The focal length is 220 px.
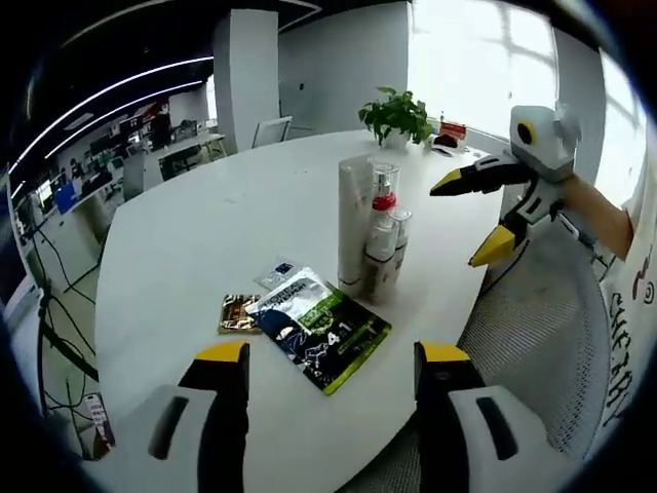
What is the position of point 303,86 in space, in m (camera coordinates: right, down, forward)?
(-0.474, -2.472, 2.688)

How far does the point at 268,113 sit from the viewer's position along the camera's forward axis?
2.530 m

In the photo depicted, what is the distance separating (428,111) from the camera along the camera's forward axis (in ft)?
6.394

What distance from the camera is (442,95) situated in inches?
68.24

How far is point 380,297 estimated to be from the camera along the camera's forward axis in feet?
0.920

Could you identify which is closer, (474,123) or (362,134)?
(362,134)

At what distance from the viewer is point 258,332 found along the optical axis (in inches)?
9.76

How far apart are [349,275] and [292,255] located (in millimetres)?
138

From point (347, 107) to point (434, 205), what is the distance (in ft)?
8.763

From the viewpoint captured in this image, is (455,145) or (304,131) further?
(304,131)

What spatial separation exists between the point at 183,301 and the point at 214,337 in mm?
97

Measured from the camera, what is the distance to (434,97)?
180.5 cm

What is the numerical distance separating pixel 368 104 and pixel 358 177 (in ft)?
3.555

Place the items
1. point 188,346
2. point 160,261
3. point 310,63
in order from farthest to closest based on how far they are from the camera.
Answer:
point 310,63 > point 160,261 > point 188,346

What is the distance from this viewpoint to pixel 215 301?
0.927ft

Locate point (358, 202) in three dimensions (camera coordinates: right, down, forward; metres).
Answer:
(0.024, -0.042, 0.209)

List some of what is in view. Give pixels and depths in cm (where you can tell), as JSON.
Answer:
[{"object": "red collar", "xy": [385, 200], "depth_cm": 24.6}, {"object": "gold sachet", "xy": [238, 313], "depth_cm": 26.8}, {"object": "tall white tube", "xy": [354, 221], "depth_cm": 21.7}, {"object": "mesh chair", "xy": [534, 329]}, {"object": "green-black sachet", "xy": [323, 329], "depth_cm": 25.2}, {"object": "potted plant", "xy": [395, 115], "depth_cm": 87.0}]

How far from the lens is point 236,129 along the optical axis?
2.295 m
